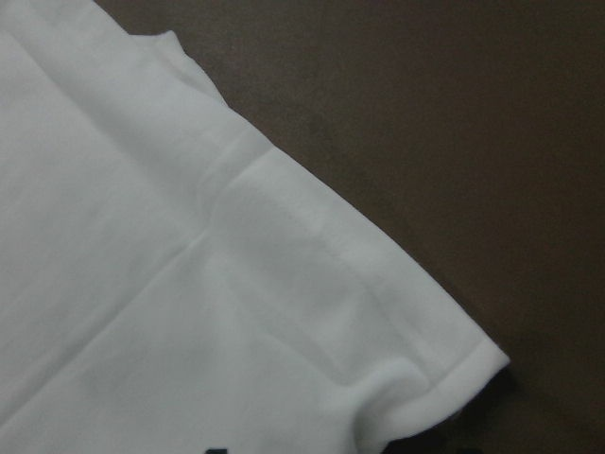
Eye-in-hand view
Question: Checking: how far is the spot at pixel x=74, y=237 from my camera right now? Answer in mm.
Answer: 205 millimetres.

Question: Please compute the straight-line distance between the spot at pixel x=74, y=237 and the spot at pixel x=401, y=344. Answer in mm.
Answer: 155 millimetres.

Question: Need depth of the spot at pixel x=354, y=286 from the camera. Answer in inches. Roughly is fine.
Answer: 7 inches.

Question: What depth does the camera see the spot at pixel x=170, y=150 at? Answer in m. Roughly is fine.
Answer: 0.20 metres.

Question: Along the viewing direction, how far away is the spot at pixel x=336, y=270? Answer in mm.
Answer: 176 millimetres.

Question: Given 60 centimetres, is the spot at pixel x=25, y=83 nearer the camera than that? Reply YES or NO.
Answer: YES.

